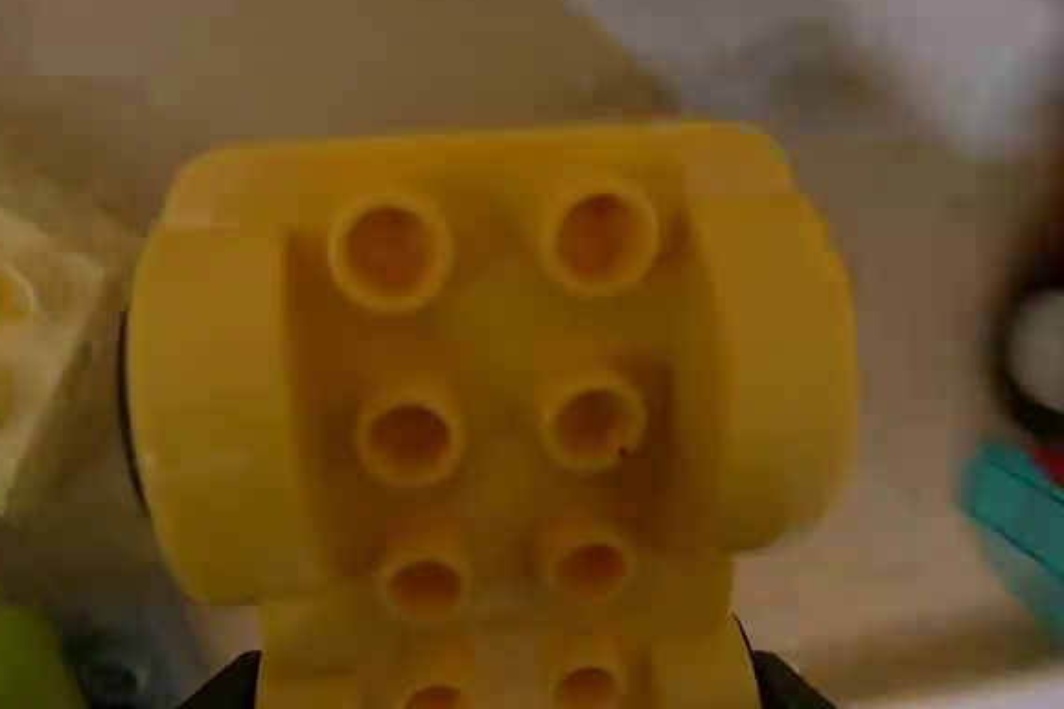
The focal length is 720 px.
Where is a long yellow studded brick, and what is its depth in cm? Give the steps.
Position in the image: (494, 339)
Edges: (153, 517), (835, 487)
Apparent size = sqrt((835 - 153)**2 + (517 - 487)**2) = 683 px
Physical size ~ 5.7 cm
Depth = focal length * physical size / apparent size = 720 * 5.7 / 683 = 6.0 cm
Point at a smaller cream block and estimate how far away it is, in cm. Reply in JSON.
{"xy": [41, 374], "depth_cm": 8.7}
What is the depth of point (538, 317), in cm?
6.4
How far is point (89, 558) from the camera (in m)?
0.120
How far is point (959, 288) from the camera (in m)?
0.110
